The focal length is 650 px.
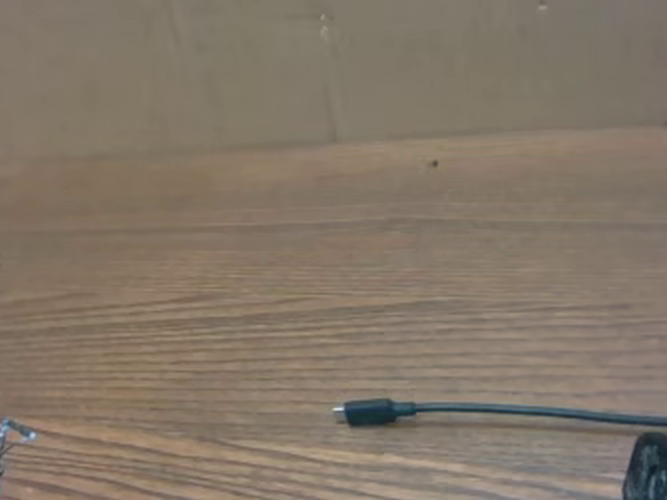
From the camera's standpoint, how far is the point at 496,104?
0.587 meters

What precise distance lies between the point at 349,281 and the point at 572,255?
0.145 meters

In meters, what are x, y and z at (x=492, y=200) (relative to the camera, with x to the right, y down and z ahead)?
(0.121, -0.038, 0.497)

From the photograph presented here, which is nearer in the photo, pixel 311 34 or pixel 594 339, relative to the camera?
pixel 594 339

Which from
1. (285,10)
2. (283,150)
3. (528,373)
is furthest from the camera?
(283,150)

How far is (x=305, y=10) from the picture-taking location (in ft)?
1.916

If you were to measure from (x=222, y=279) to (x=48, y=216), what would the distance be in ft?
0.805

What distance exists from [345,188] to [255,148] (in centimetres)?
15.2

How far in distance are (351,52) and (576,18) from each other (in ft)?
0.640

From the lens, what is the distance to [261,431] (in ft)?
1.092

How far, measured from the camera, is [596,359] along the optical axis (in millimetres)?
339

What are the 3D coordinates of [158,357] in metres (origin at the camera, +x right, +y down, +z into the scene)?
(-0.108, 0.066, 0.397)

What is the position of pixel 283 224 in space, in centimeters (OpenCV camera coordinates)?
(-4.0, -2.1, 51.5)

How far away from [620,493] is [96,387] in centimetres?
28.2

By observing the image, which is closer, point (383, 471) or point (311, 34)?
point (383, 471)

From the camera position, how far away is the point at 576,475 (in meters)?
0.283

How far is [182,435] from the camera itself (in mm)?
339

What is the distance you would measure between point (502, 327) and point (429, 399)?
68 mm

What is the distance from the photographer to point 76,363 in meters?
0.404

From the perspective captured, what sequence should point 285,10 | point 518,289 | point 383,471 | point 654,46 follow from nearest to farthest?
point 383,471 → point 518,289 → point 654,46 → point 285,10

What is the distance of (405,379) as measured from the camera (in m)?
0.348

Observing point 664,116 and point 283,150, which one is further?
point 283,150

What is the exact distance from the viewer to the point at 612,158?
1.713 feet
